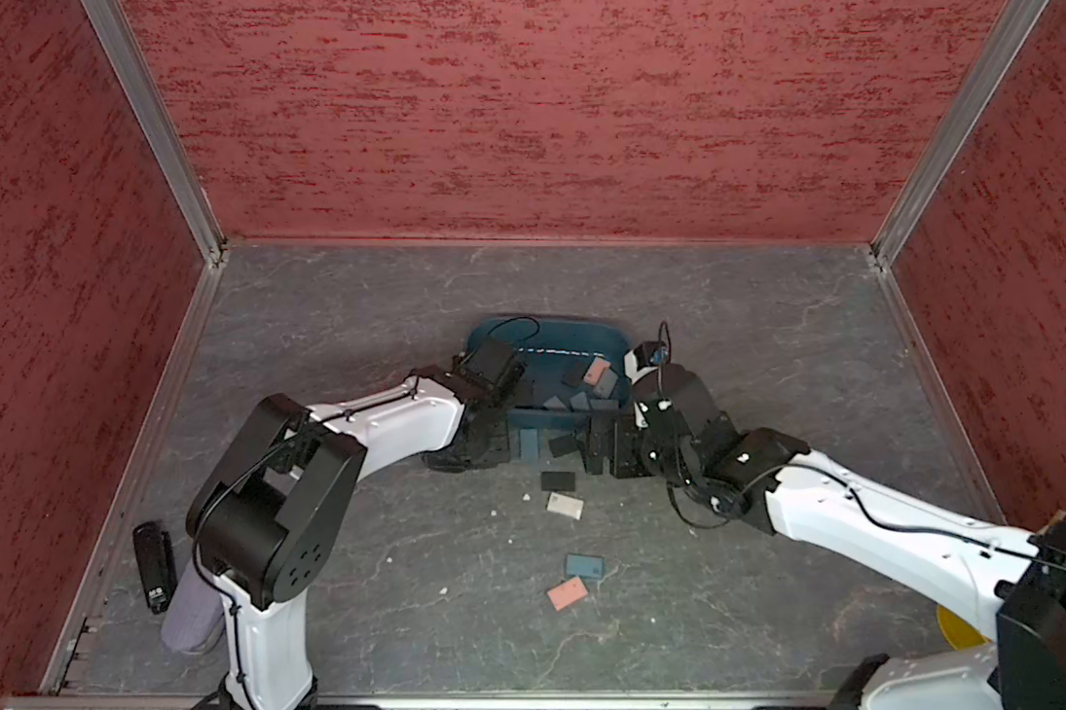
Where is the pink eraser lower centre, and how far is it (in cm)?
(572, 591), 85.4 cm
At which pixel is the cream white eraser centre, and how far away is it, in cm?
(563, 503), 93.0 cm
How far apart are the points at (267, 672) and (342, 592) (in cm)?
27.3
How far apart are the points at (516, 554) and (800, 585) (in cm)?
35.6
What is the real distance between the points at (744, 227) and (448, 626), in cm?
81.0
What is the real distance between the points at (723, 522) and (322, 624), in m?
0.506
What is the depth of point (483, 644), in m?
0.824
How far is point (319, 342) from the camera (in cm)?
110.1
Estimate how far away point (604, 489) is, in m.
0.946
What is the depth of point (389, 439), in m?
0.589
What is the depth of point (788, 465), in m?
0.595
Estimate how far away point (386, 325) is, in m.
1.123
